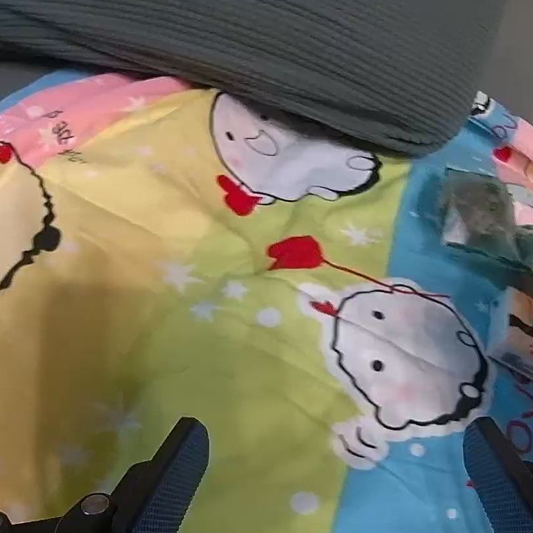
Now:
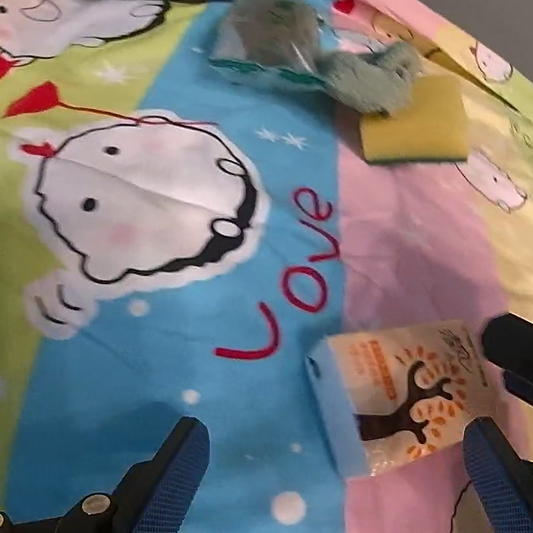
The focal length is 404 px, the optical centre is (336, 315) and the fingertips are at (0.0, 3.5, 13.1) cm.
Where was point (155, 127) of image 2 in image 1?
[405, 296]
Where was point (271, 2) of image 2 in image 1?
[481, 187]
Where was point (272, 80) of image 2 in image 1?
[488, 260]
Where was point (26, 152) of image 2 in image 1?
[315, 309]
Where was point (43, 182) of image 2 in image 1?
[337, 341]
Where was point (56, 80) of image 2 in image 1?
[314, 235]
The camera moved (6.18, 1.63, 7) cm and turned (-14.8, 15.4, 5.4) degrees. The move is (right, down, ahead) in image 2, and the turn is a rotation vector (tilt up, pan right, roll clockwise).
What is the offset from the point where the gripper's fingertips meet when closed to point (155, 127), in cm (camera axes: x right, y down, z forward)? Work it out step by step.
Match in image 1: (405, 296)
Lens distortion: too large to triangulate
Estimated depth ≈ 16.9 cm
Right of the camera ≈ -8.9 cm
Down from the camera ≈ -9.2 cm
From the fingertips = (right, down, depth) - fingertips = (-8.9, -9.2, 16.9) - (0.0, 3.5, 13.1) = (-8.9, -12.7, 3.8) cm
Between the fingers? no
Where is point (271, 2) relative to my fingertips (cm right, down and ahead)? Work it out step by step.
Match in image 1: (481, 187)
Lens distortion: too large to triangulate
Estimated depth ≈ 18.4 cm
Right of the camera ≈ -3.8 cm
Down from the camera ≈ -18.4 cm
From the fingertips = (right, down, depth) - fingertips = (-3.8, -18.4, 18.4) - (0.0, 3.5, 13.1) = (-3.8, -21.9, 5.3) cm
Between the fingers? no
